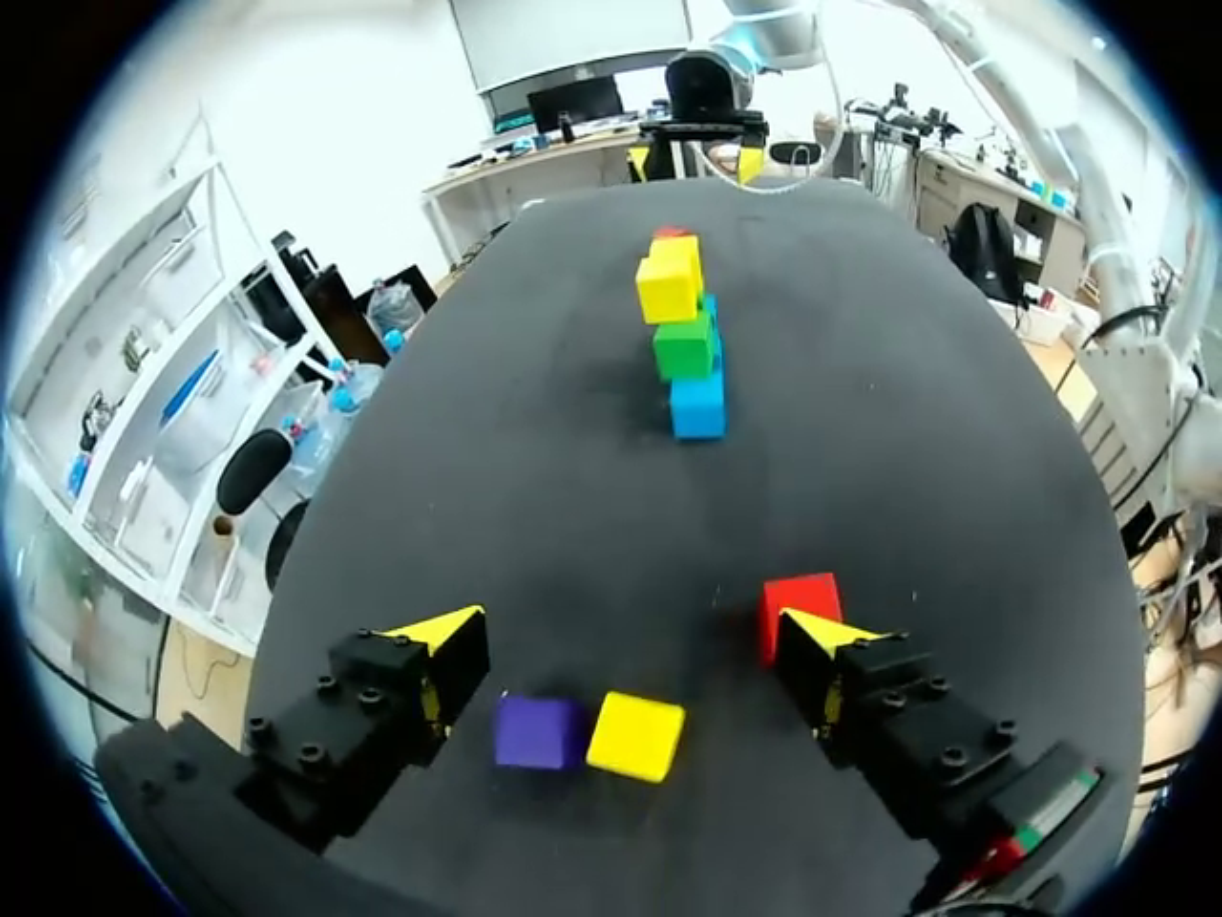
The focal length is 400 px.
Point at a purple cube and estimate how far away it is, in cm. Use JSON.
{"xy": [541, 734], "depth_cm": 13.1}
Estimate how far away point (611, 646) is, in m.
0.178
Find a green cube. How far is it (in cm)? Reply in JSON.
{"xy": [680, 342], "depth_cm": 21.2}
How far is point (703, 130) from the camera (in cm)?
30.2
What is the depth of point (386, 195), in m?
1.799
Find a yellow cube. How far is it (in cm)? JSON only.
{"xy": [634, 744], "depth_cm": 12.5}
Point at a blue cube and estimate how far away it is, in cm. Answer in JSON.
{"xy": [697, 400], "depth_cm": 22.0}
